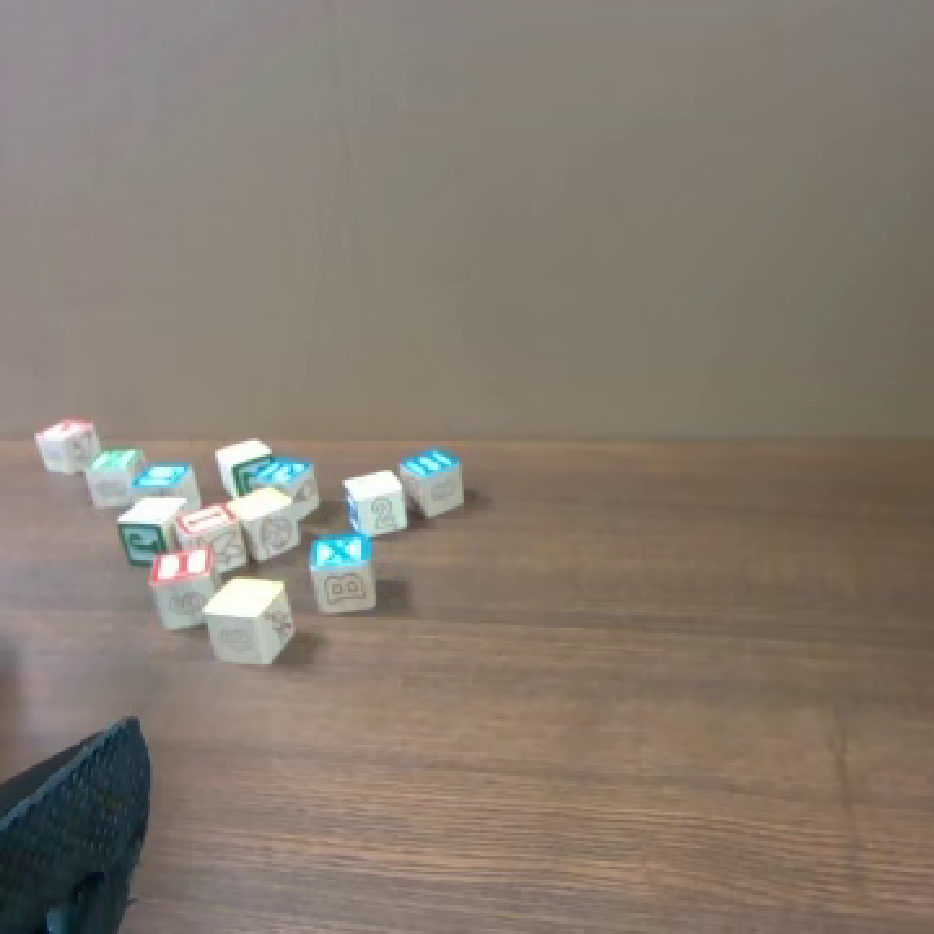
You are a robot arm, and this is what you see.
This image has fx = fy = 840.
### Give your best guess for how wide the cube at column 247, row 610 is. In meters, please. Just the number.
0.038

